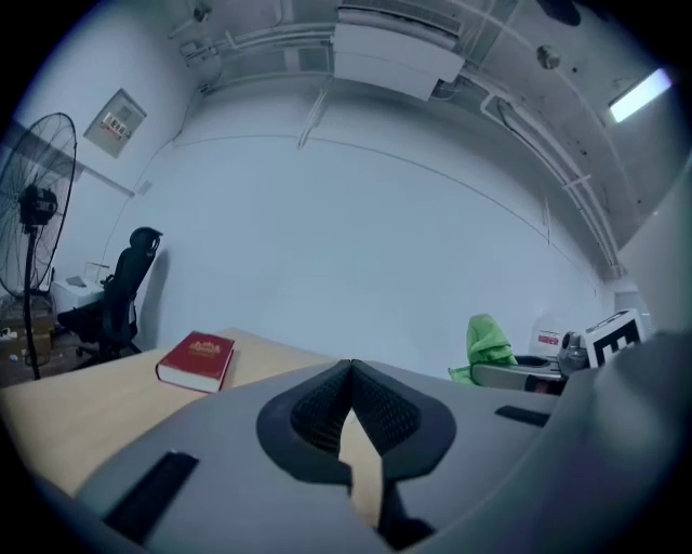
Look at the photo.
What distance separates point (457, 157) from point (360, 149)? (in inches) Just the number.
33.7
From the camera, how far is point (388, 229)? (in inches) Just the number.
37.3
the depth at point (353, 271)? (in inches) Just the number.
35.9
Depth reading at point (377, 266)? (in inches) Just the number.
36.3
